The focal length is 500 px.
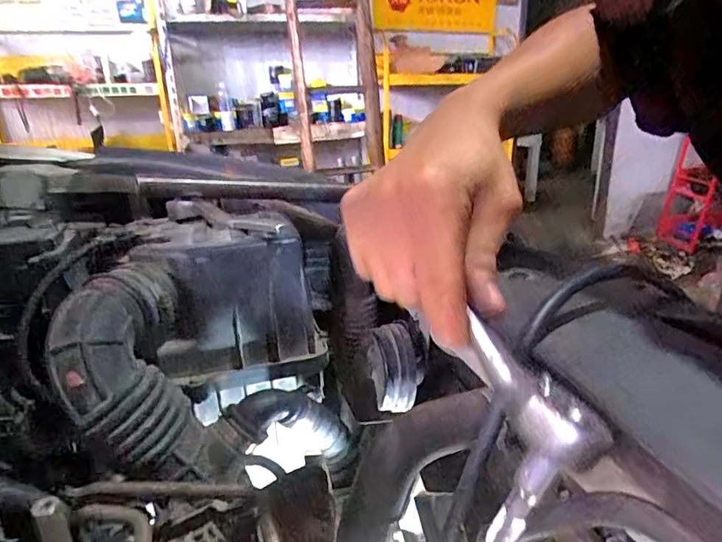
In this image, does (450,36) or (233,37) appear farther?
(450,36)

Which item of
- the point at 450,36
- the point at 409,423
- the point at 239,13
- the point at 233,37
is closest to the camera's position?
the point at 409,423

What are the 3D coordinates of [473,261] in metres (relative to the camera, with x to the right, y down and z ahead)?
(0.056, -0.005, 0.248)

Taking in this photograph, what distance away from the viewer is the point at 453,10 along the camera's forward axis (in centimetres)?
245.2

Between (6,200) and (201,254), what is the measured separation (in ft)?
1.73

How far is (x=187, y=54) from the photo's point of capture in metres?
2.15

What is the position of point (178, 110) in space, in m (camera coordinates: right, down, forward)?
(-0.855, -0.752, 2.355)

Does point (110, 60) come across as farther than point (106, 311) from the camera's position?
Yes

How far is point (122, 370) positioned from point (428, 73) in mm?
2274

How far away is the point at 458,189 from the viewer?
0.23 meters

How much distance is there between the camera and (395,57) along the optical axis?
2378 millimetres

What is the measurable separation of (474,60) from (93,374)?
2.54m

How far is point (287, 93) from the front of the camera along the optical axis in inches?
92.40

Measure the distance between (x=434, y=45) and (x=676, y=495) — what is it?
2.51 m

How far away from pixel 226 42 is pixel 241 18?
0.24 metres

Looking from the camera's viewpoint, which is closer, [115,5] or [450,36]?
[115,5]

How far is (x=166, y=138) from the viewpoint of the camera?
2.50 m

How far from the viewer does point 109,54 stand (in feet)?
6.87

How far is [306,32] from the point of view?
1.95m

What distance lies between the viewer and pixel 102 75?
84.96 inches

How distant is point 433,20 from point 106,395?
2.50 metres

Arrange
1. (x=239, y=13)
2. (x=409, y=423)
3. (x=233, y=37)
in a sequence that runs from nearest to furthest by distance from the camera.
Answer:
(x=409, y=423), (x=239, y=13), (x=233, y=37)

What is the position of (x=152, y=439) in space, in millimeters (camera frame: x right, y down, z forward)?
(-159, 128, 383)
